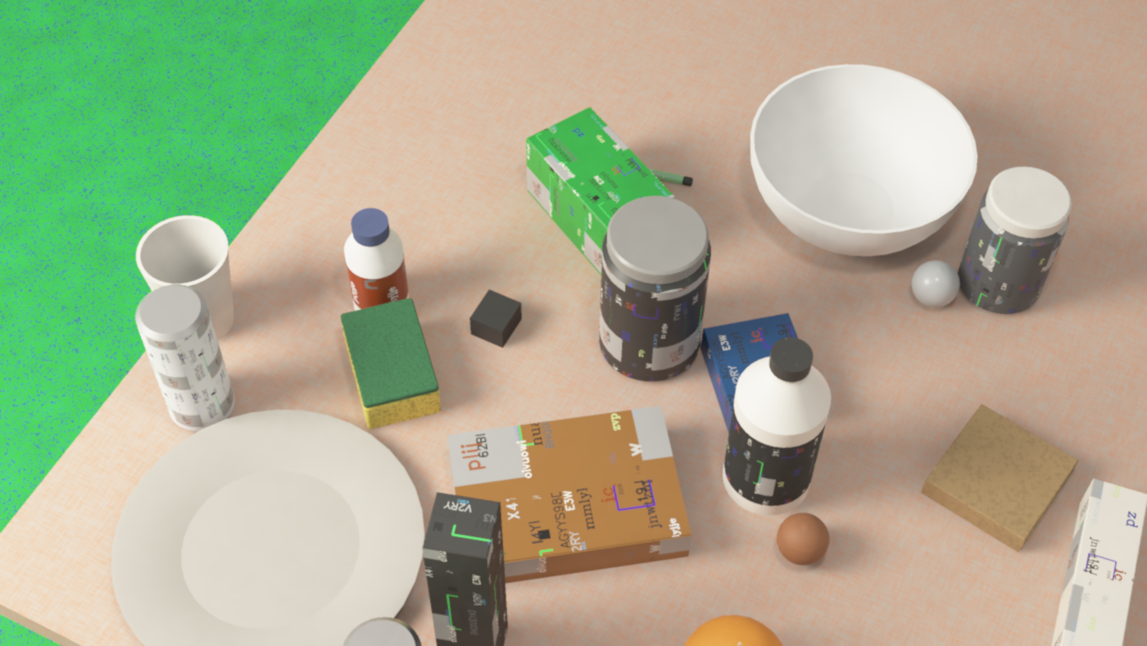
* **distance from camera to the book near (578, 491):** 4.0 feet.
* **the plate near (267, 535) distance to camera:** 4.0 feet.
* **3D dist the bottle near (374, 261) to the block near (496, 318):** 0.4 feet.
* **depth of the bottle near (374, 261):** 4.2 feet.
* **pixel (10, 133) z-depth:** 8.0 feet.
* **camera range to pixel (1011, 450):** 4.1 feet.
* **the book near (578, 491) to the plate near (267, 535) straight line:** 0.8 feet.
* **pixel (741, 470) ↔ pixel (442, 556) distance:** 0.9 feet.
